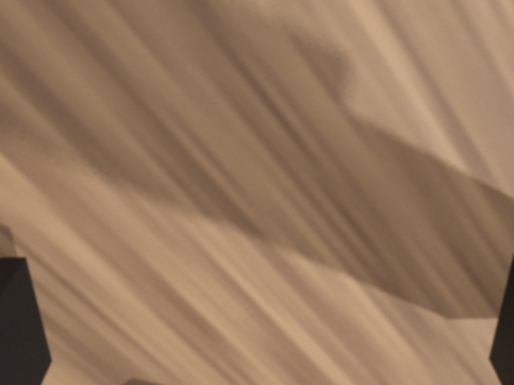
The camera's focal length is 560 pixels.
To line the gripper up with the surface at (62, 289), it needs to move 3.8 centimeters to the left.
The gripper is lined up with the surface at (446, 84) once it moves 2.7 centimeters to the right and 3.9 centimeters up.
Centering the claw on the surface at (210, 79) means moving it 0.9 centimeters to the left and 4.0 centimeters up.
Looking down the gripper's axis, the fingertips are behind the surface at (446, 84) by 0.7 centimeters.
